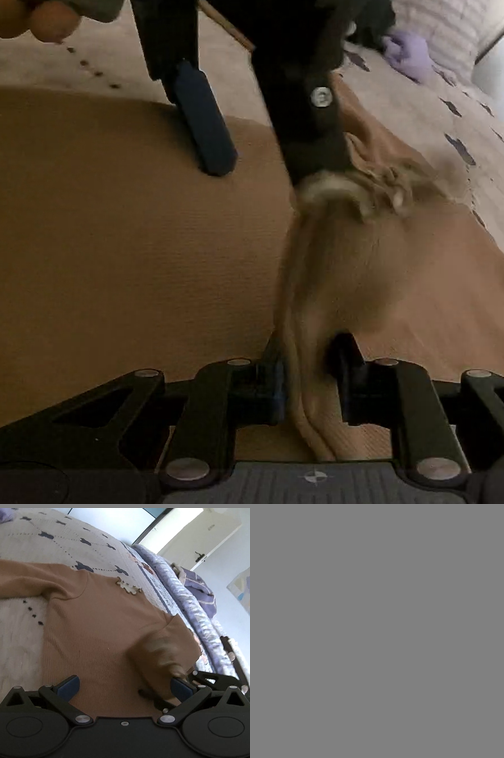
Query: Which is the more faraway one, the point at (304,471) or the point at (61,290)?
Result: The point at (61,290).
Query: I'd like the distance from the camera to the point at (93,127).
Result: Around 18.1 centimeters.
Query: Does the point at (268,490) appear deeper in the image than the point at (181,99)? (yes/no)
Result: No.
